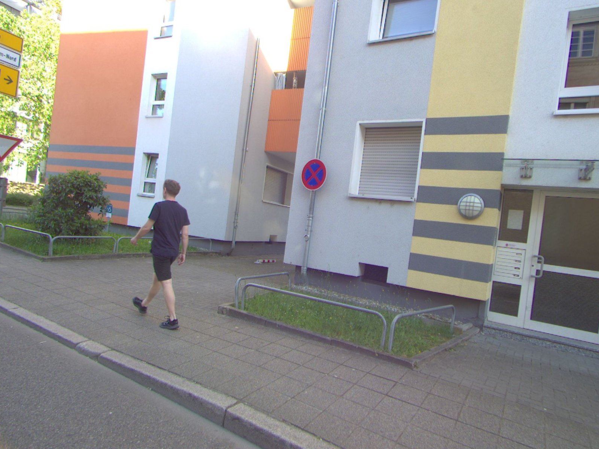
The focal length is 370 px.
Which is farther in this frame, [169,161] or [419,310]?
[169,161]

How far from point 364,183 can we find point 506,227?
2572mm

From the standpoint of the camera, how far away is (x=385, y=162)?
682cm

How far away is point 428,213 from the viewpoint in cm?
611

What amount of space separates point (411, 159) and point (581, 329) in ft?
12.0

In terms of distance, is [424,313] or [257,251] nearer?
[424,313]

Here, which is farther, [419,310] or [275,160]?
[275,160]

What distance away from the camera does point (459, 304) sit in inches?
232

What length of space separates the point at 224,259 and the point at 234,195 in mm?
2009

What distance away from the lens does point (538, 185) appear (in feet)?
17.5

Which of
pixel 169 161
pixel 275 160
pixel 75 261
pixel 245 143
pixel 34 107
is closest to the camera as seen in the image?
pixel 75 261

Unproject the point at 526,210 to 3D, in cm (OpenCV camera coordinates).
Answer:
(363, -22, 574)

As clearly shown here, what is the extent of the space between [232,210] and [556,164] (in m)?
9.09

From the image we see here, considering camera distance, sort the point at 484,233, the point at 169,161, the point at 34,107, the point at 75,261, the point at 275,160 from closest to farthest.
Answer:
1. the point at 484,233
2. the point at 75,261
3. the point at 169,161
4. the point at 275,160
5. the point at 34,107

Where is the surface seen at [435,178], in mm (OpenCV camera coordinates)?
(2274, -736, 6081)

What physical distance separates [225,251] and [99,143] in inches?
284

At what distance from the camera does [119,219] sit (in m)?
14.3

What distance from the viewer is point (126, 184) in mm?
14215

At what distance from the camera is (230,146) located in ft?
39.5

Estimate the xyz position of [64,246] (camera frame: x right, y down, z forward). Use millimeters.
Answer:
(-5385, 483, 8758)

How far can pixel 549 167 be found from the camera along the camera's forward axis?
17.2ft

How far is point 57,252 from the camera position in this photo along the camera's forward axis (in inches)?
339

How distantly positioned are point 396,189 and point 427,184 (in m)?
0.70
